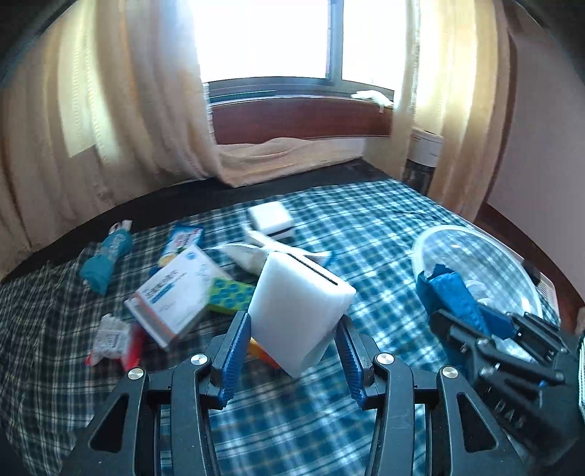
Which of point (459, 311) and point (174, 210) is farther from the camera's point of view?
point (174, 210)

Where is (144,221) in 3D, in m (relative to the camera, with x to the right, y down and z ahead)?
(-0.273, -0.065, 0.342)

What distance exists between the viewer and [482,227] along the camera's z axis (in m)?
1.670

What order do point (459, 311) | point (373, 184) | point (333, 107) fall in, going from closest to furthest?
point (459, 311) → point (373, 184) → point (333, 107)

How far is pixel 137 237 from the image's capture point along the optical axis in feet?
1.023

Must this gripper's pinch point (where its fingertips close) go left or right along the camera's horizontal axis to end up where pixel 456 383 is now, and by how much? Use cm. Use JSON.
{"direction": "right", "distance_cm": 5.6}

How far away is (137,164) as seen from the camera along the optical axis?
1.035 ft

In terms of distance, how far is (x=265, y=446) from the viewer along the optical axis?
12.7 cm

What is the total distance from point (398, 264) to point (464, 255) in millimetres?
137

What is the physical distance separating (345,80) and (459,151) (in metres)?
0.548

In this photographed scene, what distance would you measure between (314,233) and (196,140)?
0.256 meters

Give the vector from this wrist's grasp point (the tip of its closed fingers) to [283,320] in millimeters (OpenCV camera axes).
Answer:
(-5, -4, -24)

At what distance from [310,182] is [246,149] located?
0.485 ft

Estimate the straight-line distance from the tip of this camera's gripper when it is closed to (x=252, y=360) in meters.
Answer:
0.086

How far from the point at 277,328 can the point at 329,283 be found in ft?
0.115

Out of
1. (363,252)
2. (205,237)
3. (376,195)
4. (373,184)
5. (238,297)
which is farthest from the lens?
(373,184)

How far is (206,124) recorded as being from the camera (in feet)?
1.036

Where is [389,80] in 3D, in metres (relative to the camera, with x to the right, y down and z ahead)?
(0.357, -0.666, 0.600)

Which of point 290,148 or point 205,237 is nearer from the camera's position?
point 205,237

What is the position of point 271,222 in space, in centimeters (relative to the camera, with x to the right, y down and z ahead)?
(-2.9, -4.5, 28.6)

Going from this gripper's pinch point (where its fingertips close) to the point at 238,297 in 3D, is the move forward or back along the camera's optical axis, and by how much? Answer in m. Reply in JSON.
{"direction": "forward", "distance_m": 0.074}

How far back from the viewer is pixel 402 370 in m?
0.067

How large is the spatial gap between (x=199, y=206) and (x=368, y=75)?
713mm

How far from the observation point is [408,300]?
0.229 meters

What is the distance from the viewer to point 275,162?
0.446 meters

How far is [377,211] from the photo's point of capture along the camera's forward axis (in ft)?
1.180

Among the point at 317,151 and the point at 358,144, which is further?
the point at 358,144
